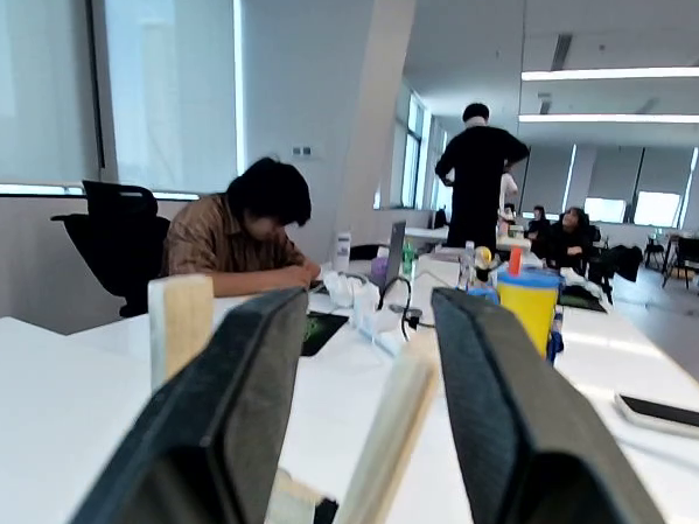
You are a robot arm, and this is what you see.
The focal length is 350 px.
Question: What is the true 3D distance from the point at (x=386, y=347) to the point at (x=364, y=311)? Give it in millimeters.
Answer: 118 mm.

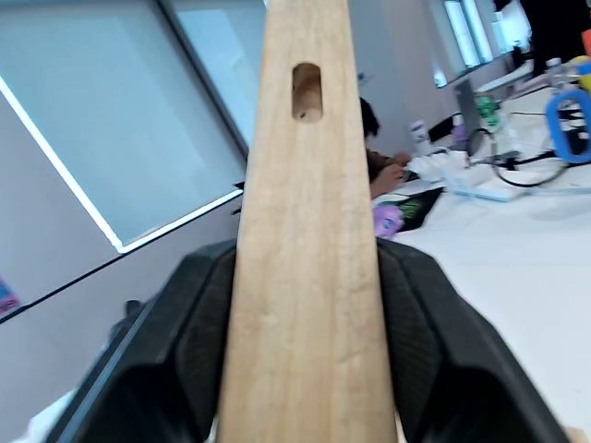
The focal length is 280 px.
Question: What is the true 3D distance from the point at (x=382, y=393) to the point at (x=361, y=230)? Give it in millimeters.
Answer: 41 mm.

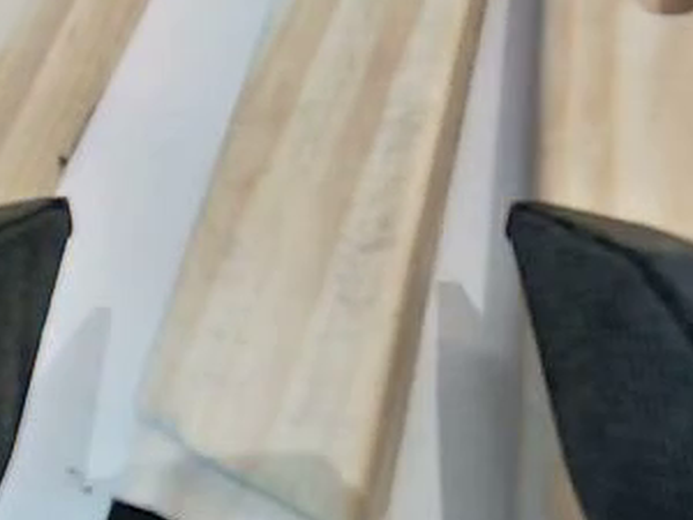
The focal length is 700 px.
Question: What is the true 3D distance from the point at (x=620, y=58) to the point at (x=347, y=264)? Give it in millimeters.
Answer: 56 mm.

